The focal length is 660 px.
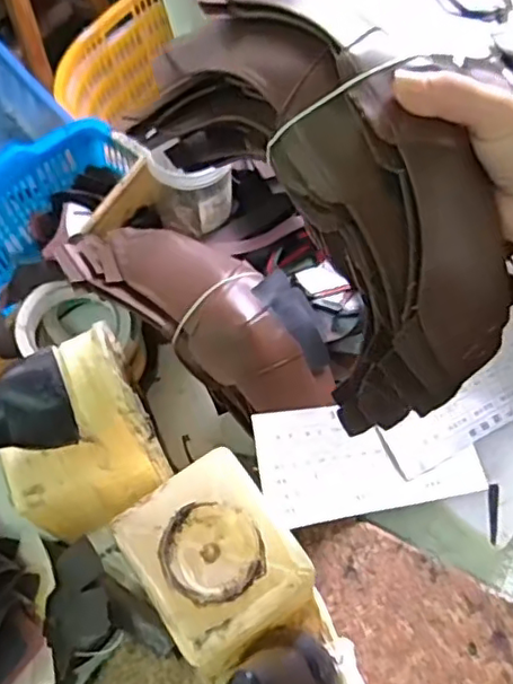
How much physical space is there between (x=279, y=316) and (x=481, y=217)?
0.772 feet

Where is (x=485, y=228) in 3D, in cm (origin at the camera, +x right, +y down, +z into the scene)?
(12.2, -6.0, 35.7)

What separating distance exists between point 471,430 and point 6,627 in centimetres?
42.1

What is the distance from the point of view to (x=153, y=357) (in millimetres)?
667

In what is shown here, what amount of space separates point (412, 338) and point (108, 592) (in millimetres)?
341

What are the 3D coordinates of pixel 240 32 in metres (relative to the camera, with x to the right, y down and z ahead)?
(-0.009, -0.174, 0.375)

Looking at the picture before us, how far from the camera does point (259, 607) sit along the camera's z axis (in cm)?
42.5

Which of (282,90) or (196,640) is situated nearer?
(282,90)

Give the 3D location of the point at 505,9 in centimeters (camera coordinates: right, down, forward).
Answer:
(34.0, -45.3, 91.8)

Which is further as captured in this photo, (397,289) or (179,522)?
(179,522)

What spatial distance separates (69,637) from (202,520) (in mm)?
159

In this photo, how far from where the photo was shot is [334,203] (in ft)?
1.08

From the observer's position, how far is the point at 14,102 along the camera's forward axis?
4.902 feet

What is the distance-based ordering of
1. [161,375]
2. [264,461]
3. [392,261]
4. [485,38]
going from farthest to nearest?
1. [485,38]
2. [161,375]
3. [264,461]
4. [392,261]

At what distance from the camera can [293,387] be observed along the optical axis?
56.1 cm

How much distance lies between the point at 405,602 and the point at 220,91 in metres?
0.41

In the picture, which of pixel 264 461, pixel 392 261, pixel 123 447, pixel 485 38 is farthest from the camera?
pixel 485 38

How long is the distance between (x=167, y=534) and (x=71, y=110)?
1.22 m

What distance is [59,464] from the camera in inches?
19.99

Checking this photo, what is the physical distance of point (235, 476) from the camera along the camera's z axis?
1.548 feet

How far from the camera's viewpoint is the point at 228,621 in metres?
0.42

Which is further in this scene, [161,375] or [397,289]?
[161,375]

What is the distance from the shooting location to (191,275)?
1.903 ft
